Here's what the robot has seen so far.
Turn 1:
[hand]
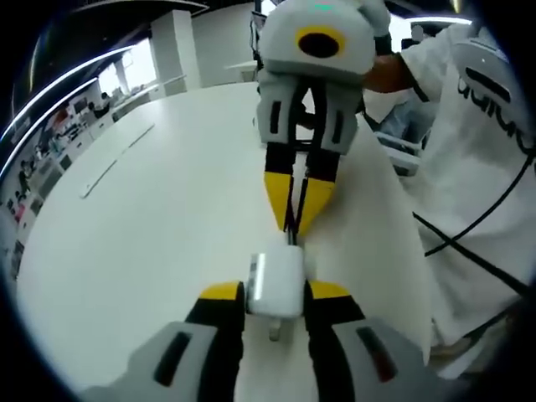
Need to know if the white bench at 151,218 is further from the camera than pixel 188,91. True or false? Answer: false
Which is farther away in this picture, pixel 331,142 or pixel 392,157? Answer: pixel 392,157
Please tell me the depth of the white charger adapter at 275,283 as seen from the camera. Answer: 9.1 centimeters
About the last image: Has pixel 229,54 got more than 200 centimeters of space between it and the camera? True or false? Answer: true
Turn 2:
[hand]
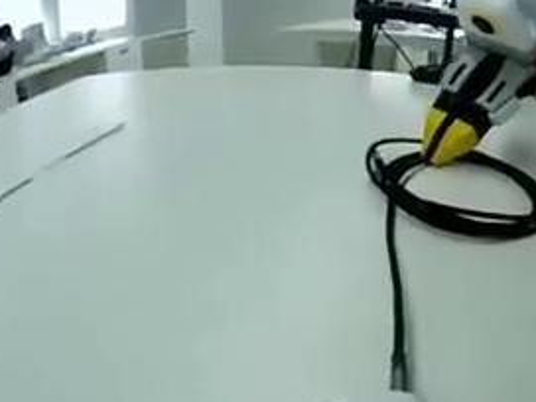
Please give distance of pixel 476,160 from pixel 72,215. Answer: 36.8 centimeters
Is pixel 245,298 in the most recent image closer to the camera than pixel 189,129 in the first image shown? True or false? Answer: true
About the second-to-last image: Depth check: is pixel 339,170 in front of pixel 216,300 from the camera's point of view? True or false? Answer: false
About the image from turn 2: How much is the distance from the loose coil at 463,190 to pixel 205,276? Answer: 21.6 centimeters
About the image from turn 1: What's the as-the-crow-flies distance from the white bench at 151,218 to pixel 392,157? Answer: 55.9 centimeters
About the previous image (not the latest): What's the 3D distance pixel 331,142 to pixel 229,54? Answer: 528.0 centimeters
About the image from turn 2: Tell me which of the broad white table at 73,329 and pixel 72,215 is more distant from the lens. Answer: pixel 72,215
